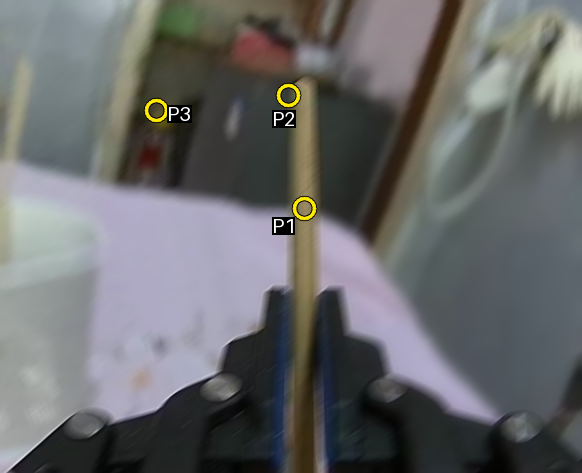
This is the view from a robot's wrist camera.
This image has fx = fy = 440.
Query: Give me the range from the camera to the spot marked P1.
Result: I'd estimate 13.9 centimeters.
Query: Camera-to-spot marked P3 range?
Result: Its depth is about 195.1 centimeters.
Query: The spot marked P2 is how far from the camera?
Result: Roughly 118.7 centimeters.
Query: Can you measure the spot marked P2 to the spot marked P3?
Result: Around 101.3 centimeters.
